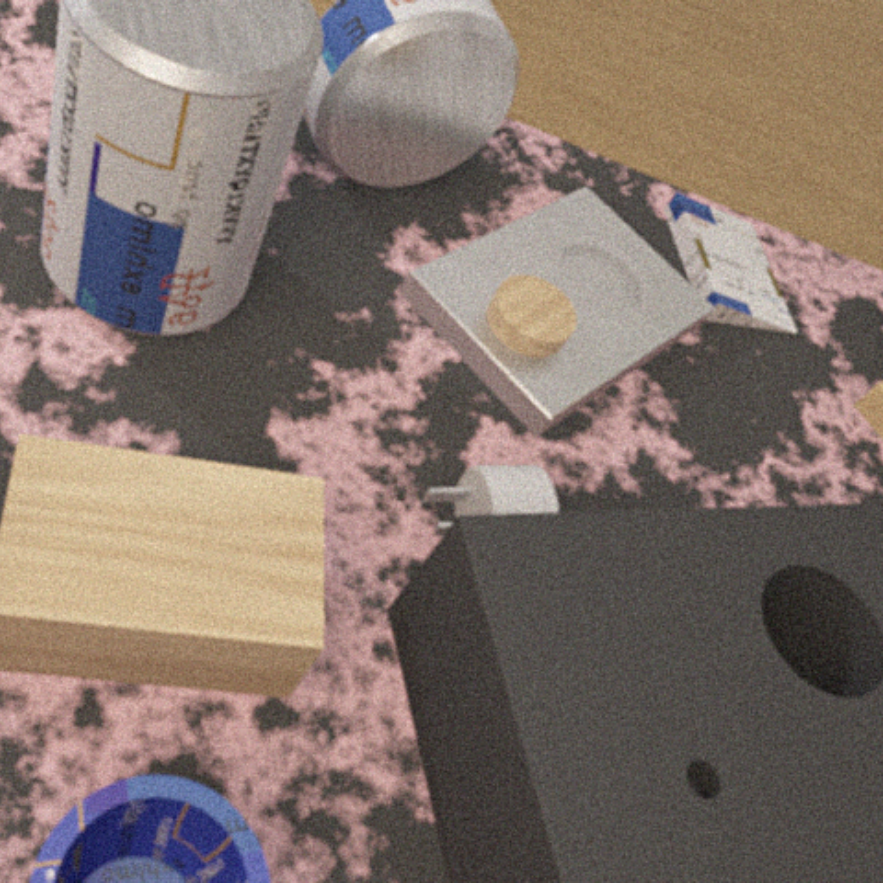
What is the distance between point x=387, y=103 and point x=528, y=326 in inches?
3.9 inches.
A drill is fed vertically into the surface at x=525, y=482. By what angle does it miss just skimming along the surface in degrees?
83 degrees.
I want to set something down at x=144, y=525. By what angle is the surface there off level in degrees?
0 degrees.
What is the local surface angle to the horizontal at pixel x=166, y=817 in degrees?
85 degrees.
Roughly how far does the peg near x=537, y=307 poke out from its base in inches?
0.4 inches.
